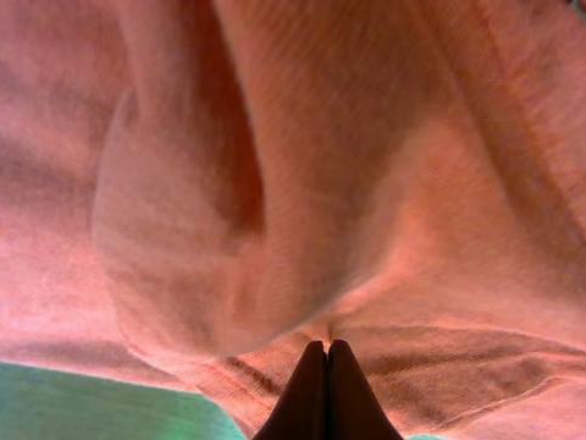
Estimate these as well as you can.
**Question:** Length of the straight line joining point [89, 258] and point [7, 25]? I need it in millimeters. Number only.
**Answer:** 45

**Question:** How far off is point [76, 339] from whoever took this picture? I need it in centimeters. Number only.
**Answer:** 10.5

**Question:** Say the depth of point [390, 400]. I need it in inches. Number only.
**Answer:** 4.5

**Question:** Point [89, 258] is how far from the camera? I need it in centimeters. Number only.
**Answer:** 8.9

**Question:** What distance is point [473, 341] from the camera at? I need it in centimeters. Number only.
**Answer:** 10.4

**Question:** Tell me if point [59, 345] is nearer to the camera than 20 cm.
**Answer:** Yes.

